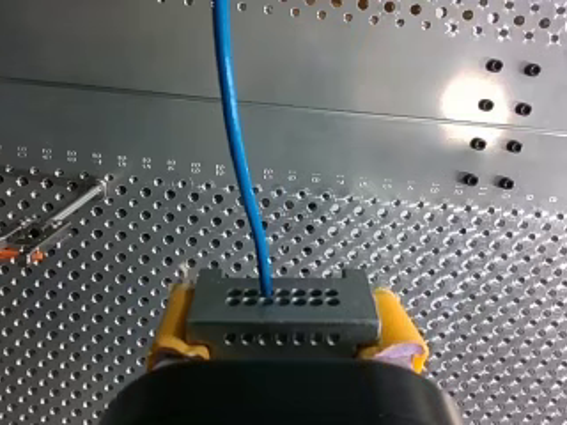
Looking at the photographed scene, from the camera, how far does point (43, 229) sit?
323mm

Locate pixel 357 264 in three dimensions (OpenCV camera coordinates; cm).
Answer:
(6.4, 4.6, 46.7)

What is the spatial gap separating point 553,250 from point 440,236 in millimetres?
100

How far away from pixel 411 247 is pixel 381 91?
136mm

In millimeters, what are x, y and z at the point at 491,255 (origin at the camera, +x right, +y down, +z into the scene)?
(181, 38, 467)

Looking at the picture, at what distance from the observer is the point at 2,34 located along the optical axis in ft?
1.339

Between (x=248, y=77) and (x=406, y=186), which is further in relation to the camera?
(x=406, y=186)

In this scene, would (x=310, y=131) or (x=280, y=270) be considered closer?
(x=310, y=131)

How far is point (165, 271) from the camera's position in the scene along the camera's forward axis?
464 millimetres

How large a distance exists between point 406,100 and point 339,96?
0.176ft

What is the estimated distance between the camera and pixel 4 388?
0.492 m

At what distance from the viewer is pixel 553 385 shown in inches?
19.85

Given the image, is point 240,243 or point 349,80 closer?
point 349,80

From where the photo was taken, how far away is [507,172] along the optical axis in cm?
44.6

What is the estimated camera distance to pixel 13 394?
0.494 meters

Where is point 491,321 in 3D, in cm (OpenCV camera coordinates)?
(18.9, 9.9, 48.6)

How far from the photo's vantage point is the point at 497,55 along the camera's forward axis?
0.420 meters

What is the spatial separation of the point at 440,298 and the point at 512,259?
0.070 meters

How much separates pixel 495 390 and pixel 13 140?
48.0 cm

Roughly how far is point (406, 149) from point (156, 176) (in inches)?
8.13

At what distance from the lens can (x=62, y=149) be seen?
433 mm
